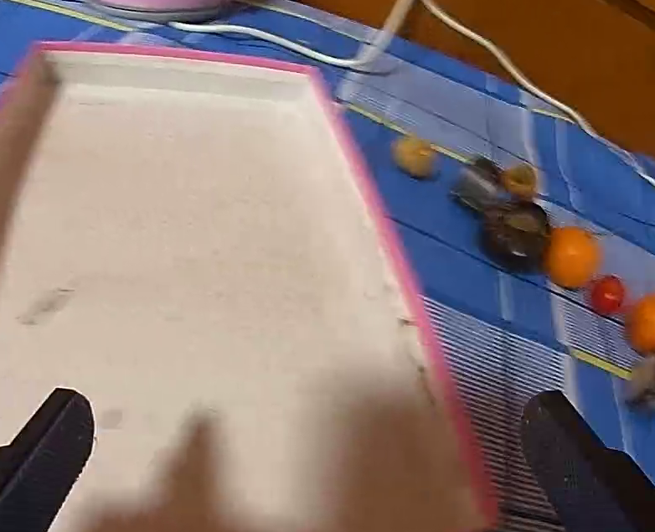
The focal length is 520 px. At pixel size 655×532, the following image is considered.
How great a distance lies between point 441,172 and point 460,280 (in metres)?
0.108

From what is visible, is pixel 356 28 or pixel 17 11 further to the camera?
pixel 356 28

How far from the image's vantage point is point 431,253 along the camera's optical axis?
0.286m

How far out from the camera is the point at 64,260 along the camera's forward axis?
20.0cm

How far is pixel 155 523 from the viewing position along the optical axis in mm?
141

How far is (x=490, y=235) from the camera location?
0.296 metres

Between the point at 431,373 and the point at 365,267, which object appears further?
the point at 365,267

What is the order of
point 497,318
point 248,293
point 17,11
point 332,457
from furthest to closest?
point 17,11 > point 497,318 > point 248,293 > point 332,457

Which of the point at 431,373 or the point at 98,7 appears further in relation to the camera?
the point at 98,7

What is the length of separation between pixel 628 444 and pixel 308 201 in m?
0.218

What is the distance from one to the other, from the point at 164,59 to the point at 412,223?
187 mm

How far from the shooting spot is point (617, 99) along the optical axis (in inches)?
20.77

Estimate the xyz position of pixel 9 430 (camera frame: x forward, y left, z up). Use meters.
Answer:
(0.144, 0.106, -0.057)

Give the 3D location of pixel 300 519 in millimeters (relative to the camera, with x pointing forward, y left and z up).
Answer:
(157, 8, -85)

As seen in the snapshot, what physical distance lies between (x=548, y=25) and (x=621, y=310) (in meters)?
0.353

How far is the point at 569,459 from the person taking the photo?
87 mm

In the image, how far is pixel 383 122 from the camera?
373 mm

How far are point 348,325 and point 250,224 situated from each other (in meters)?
0.070

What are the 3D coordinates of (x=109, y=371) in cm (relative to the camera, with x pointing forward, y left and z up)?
(17.3, 7.9, -3.9)

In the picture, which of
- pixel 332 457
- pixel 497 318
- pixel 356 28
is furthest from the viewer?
pixel 356 28

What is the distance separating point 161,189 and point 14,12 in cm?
28.1

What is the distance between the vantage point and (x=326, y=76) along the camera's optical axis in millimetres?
394

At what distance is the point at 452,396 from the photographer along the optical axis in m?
0.177
